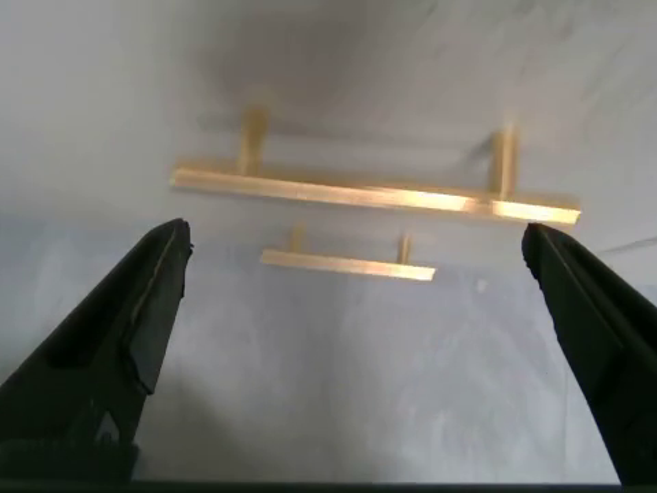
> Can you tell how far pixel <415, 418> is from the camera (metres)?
Approx. 0.528 m
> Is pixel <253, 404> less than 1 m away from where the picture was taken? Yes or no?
Yes
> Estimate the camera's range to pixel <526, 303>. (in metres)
Approx. 0.563 m
